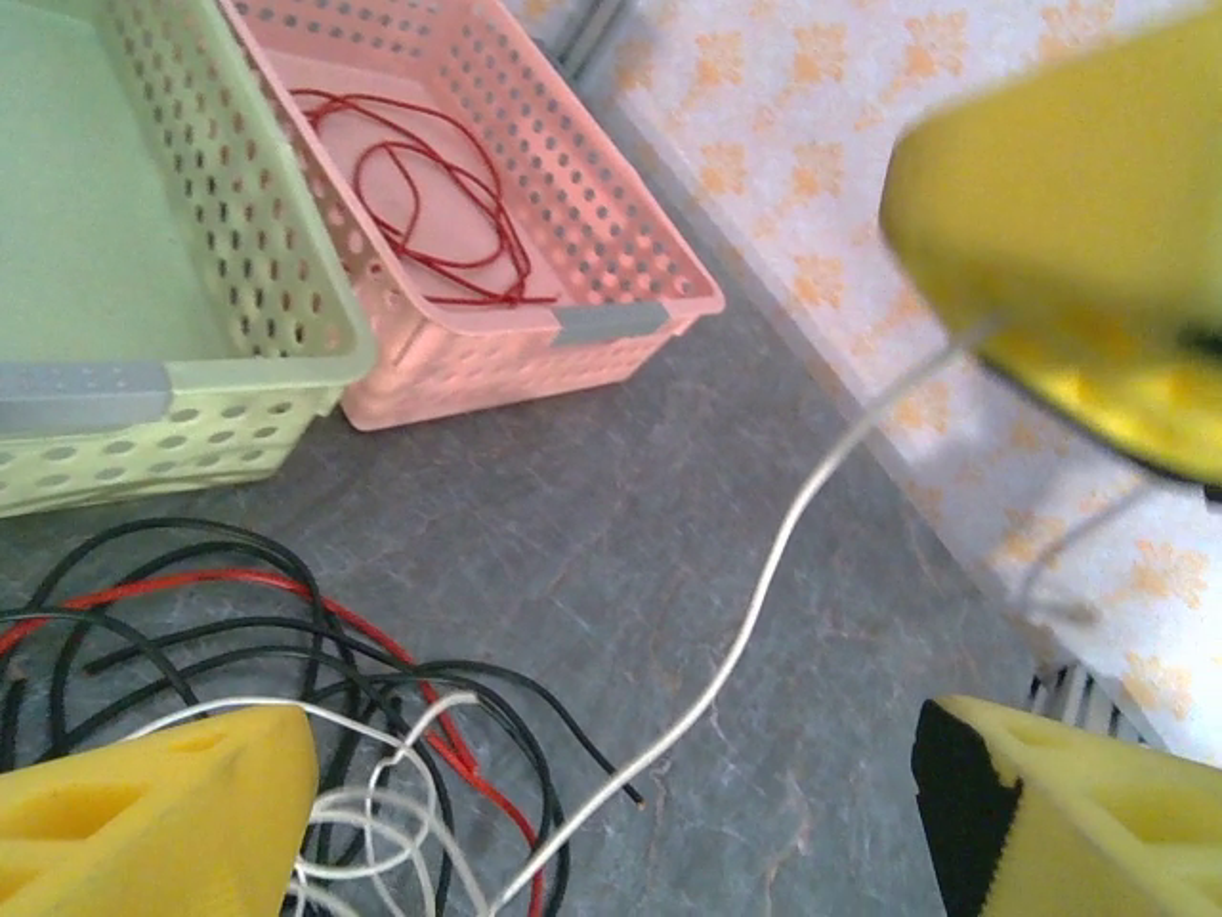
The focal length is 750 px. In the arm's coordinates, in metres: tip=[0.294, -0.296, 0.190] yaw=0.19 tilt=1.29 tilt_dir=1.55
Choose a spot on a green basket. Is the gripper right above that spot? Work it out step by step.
Green basket: pixel (172, 383)
Where the gripper would land: below the picture
Error right in the picture ≈ -0.074 m
Error up in the picture ≈ 0.108 m
Picture right, in the arm's axes = (cos(yaw), sin(yaw)) = (cos(0.19), sin(0.19)) = (0.982, 0.189)
Picture up, in the arm's axes = (-sin(yaw), cos(yaw)) = (-0.189, 0.982)
Move = error right × picture right + error up × picture up = -0.074 × (0.982, 0.189) + 0.108 × (-0.189, 0.982) = (-0.093, 0.092) m
New position = tip + move = (0.294, -0.296) + (-0.093, 0.092) = (0.201, -0.204) m
Distance to move = √((-0.093)² + 0.092²) = 0.131 m
Lined up (within 0.02 m)? 0.131 ≥ 0.02, so no
